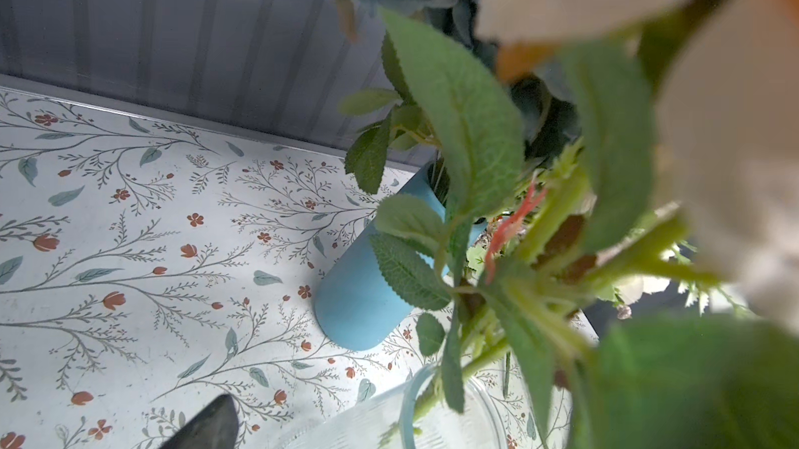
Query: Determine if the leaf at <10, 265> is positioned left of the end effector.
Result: Yes.
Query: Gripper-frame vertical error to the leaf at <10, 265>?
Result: The up/down move of the end effector in its own frame that lines it up with the leaf at <10, 265> is 64 mm down.
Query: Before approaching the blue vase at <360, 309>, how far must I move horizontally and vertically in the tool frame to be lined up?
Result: Move 39 mm to the left and 137 mm down.
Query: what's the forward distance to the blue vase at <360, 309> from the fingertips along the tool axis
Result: Still 200 mm.
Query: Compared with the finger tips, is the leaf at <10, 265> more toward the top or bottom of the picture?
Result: The leaf at <10, 265> is nearer the top of the picture than the finger tips.
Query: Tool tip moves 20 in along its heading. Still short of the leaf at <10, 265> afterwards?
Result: No.
